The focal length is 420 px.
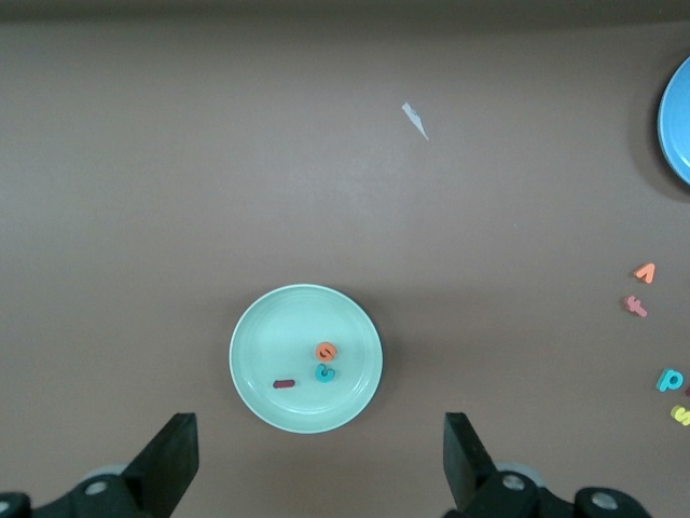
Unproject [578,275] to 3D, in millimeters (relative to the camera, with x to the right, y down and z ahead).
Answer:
(302, 16, 546)

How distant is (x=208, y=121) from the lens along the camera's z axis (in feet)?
1.761

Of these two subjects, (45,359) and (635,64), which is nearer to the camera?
(635,64)

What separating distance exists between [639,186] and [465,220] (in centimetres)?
22.9

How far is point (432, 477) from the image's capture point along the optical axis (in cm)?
57.2

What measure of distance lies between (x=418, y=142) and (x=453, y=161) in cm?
5.0

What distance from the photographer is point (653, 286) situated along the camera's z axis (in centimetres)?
54.5

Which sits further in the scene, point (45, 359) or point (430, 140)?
point (45, 359)

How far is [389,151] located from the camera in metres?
0.536

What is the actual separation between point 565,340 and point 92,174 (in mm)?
664

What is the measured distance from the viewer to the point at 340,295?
1.735 ft

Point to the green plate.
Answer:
[291,324]

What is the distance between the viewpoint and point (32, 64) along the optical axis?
1.753 ft

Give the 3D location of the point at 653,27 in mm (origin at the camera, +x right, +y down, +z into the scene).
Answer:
(380, -293, 516)

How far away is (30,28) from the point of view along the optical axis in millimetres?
530

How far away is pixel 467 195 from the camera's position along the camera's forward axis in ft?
1.769

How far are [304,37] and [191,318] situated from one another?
1.293ft
